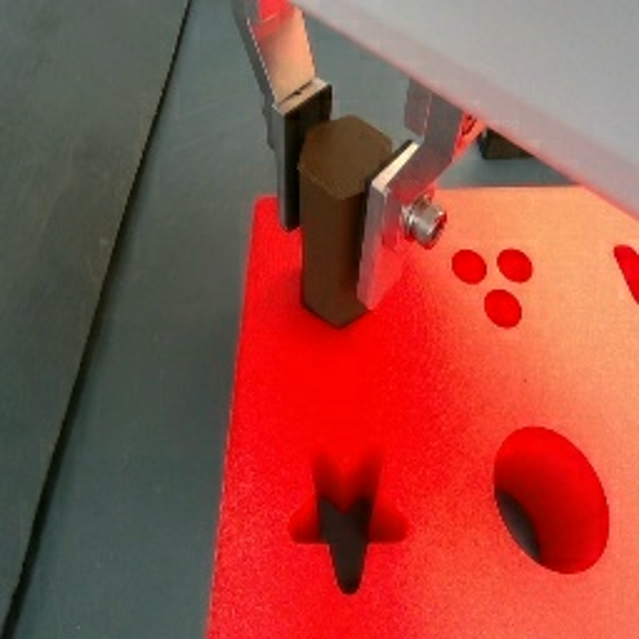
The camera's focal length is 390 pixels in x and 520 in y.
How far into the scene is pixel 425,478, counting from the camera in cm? 13.1
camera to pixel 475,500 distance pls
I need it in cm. 12.7
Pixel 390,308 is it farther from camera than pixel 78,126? No
